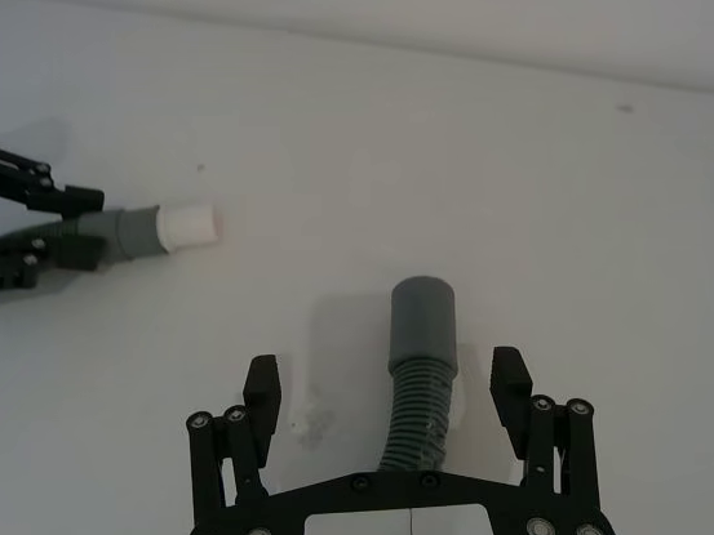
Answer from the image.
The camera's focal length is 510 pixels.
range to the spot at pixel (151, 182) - 11.8in
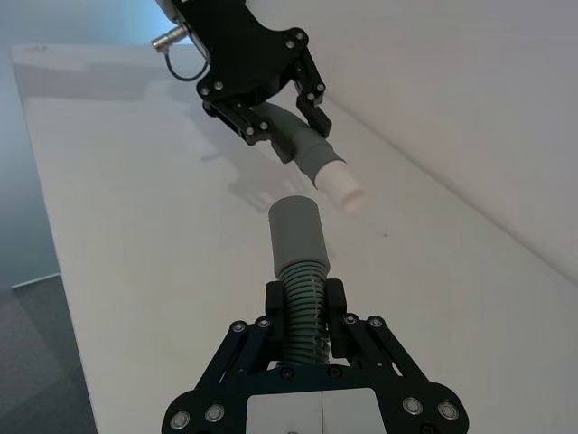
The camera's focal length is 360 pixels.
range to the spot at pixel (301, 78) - 10.2in
